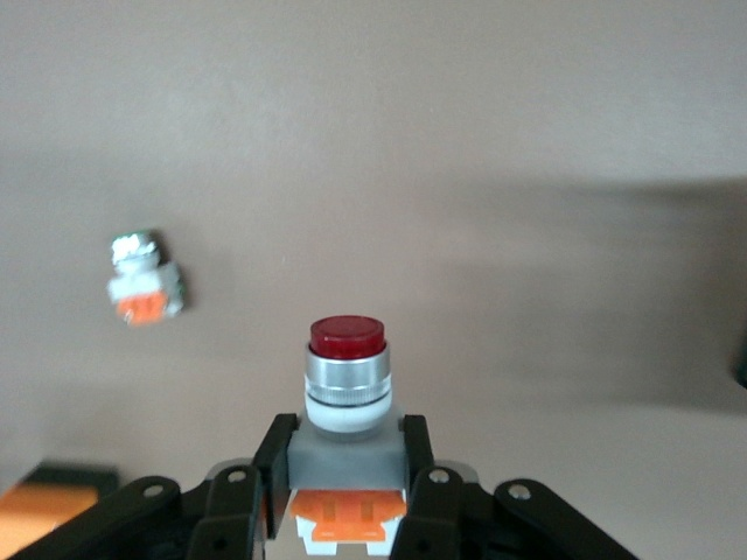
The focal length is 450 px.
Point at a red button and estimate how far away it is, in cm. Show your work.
Pixel: (343, 337)
Edges: (312, 337), (383, 337)
Apparent size = 383 − 312 = 71 px
Real size ≈ 2.2 cm
Distance from the camera = focal length × real size ÷ apparent size = 450 × 2.2 ÷ 71 = 13.9 cm
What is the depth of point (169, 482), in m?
0.113
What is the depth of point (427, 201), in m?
0.318
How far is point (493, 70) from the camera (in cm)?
29.3
